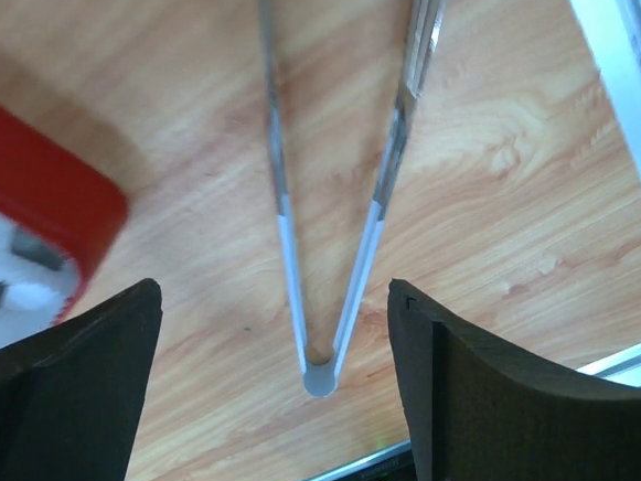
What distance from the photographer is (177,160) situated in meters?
0.232

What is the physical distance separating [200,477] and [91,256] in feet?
0.829

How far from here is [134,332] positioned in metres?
0.121

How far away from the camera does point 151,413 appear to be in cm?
33.4

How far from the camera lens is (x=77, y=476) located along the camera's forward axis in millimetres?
91

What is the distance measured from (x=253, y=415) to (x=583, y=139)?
26.6 cm

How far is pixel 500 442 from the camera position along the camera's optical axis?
0.073 meters

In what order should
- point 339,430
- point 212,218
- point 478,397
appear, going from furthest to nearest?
point 339,430 > point 212,218 > point 478,397

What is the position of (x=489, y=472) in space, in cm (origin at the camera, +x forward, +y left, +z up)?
(7.7, -2.7, -3.7)

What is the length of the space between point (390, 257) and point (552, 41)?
0.421ft

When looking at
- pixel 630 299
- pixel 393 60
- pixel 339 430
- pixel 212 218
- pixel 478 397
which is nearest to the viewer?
pixel 478 397

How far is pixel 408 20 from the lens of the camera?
7.93 inches

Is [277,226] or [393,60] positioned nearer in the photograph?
[393,60]

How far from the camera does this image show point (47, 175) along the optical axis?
20.4 centimetres

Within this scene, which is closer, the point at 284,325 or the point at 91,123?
the point at 91,123

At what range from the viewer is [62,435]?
84mm

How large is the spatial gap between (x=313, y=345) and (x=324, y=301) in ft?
0.120

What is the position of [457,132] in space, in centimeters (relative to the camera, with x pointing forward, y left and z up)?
(22.9, -6.5, 5.2)

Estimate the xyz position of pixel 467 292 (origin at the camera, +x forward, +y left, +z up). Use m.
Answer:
(0.282, -0.085, -0.030)

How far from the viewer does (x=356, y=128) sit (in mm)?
226

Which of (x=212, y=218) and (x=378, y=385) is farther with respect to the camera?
(x=378, y=385)

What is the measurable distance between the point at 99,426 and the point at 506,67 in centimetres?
20.9

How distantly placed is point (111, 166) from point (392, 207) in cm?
14.5
